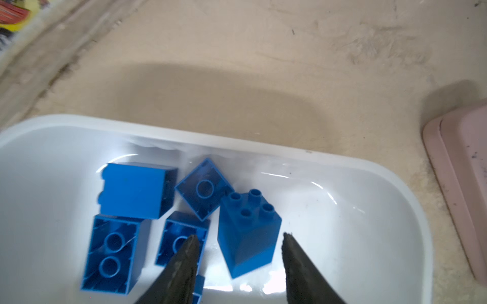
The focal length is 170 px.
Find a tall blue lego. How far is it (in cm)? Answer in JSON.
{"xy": [249, 231], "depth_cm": 9.7}
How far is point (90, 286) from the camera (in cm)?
11.8
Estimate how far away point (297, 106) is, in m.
0.160
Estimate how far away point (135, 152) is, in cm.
14.0
